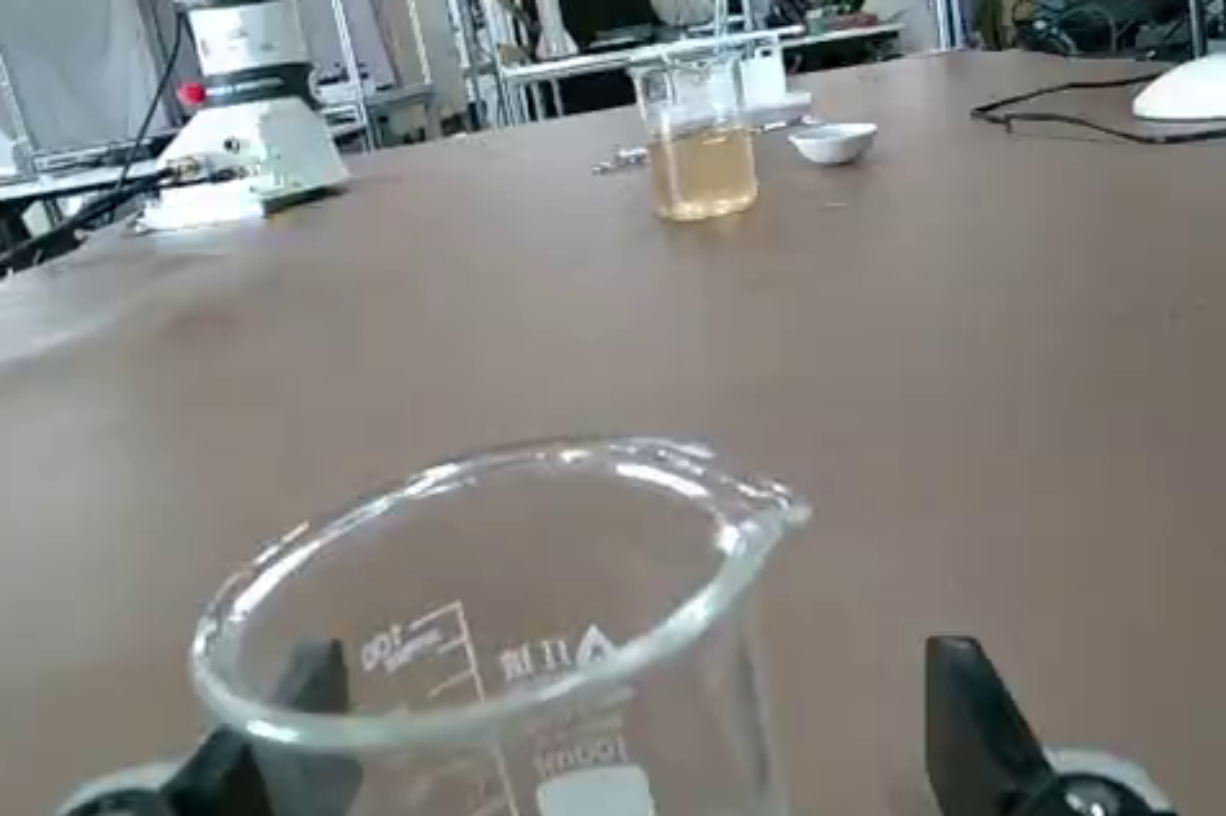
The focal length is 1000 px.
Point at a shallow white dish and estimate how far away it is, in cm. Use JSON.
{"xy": [828, 145], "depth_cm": 74.8}
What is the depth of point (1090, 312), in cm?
36.3
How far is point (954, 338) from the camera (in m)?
0.359
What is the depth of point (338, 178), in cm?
115.8
